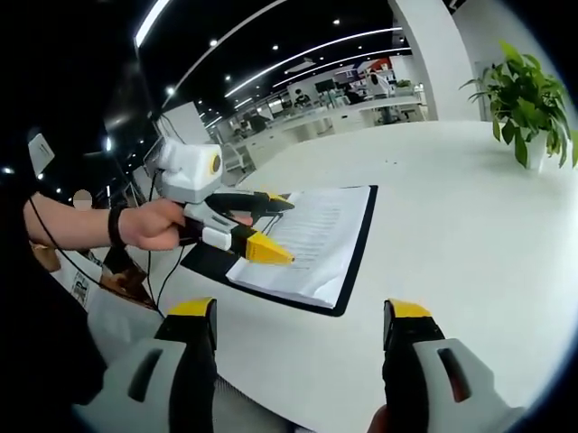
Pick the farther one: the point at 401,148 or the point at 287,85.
point at 287,85

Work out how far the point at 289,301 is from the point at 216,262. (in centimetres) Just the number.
23.2

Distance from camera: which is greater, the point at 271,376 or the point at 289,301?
point at 289,301

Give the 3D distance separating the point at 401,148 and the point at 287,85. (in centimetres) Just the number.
535.5

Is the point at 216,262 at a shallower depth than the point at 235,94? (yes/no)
yes

